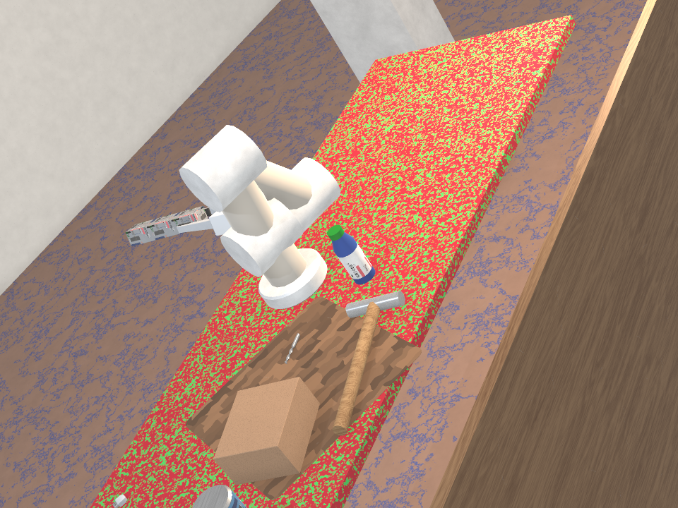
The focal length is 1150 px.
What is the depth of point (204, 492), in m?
1.790
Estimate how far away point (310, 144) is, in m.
4.633
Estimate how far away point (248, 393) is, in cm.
199.3
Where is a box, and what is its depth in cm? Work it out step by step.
Position in the image: (163, 226)
Edges: (127, 237), (206, 215)
Size in pixels = √((206 - 127)² + (237 - 215)²) = 82 px
True size ≈ 19.3 cm
Depth = focal length × true size / size in pixels = 1150 × 19.3 / 82 = 270.7 cm
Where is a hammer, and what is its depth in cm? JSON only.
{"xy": [361, 351], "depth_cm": 200.2}
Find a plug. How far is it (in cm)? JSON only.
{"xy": [119, 501], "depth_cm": 206.0}
